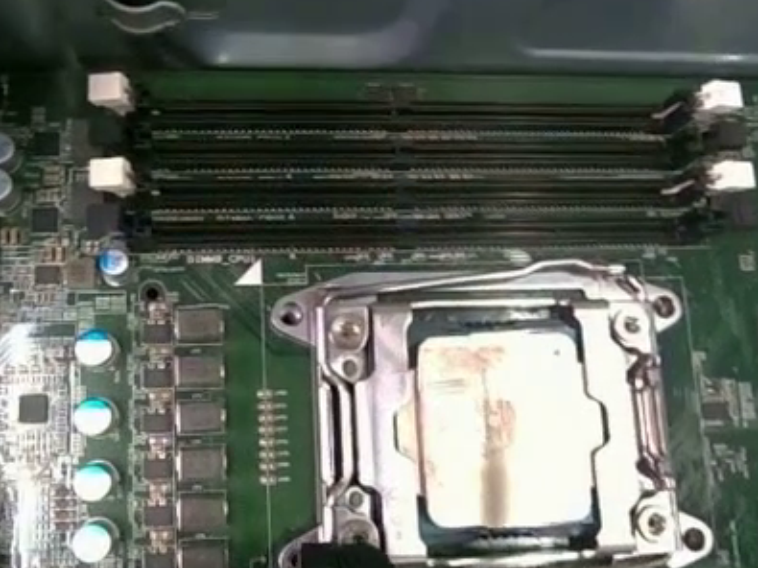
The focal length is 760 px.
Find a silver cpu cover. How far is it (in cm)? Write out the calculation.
Location: (494, 417)
Edge pixels: (319, 449), (662, 409)
Apparent size = √((662 - 319)² + (449 - 409)²) = 345 px
Physical size ≈ 8.2 cm
Distance = focal length · physical size / apparent size = 760 · 8.2 / 345 = 18.1 cm
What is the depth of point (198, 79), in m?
0.189
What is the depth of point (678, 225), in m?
0.190
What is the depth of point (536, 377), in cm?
17.6
